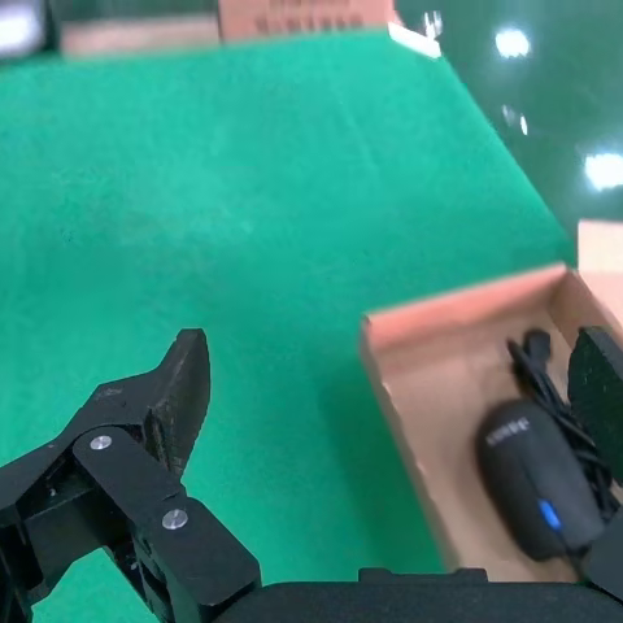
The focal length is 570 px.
**Checking: how far is the black mouse @ (530, 470) from my camera right now in centimeters? Roughly is fine. Return JSON.**
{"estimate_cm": 36}

**Would the black mouse @ (530, 470) go between two walls 3.4cm apart? Return JSON.**
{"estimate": false}

**How long do you think the black mouse @ (530, 470) is in centimeters? Roughly is fine. Return JSON.**
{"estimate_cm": 10}

